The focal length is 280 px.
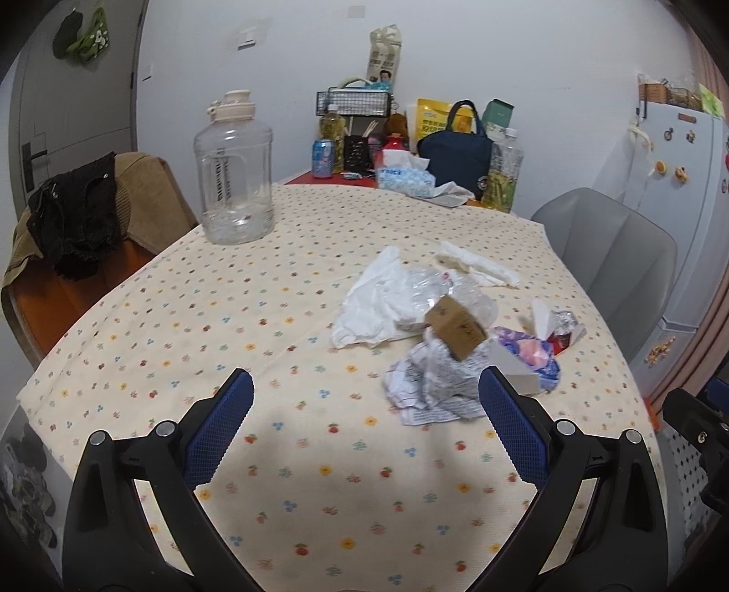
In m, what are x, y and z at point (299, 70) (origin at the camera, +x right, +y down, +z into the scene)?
(-0.259, -0.889, 0.844)

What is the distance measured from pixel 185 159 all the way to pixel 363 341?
1.462 meters

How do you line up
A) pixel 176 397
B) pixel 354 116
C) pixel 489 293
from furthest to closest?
pixel 354 116 > pixel 489 293 > pixel 176 397

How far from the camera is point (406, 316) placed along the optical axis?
0.759 feet

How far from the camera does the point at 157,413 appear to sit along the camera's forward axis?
0.489 ft

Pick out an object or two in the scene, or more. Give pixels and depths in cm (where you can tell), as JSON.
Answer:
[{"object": "flowered cloth", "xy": [182, 328], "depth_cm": 22.9}, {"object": "navy bag", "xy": [456, 150], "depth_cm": 66.8}, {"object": "small brown cardboard box", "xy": [456, 329], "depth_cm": 17.8}, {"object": "white bag", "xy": [372, 303], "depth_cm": 24.6}, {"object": "white crumpled tissue", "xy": [479, 267], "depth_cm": 33.5}, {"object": "big clear water jug", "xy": [235, 176]}]

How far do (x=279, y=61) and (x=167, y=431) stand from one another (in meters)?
1.285

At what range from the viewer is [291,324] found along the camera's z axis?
0.252 meters

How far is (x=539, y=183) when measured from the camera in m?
0.947

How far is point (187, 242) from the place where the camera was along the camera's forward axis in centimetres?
37.4

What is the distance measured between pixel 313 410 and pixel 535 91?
1259 mm

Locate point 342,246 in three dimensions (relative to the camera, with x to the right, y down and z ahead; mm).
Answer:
(-30, -65, 393)

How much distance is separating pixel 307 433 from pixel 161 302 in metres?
0.225

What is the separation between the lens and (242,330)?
0.239 m

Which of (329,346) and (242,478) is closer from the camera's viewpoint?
(242,478)

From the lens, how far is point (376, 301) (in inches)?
9.58

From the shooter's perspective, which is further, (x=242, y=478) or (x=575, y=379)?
(x=575, y=379)

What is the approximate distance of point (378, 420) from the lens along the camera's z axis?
180 millimetres
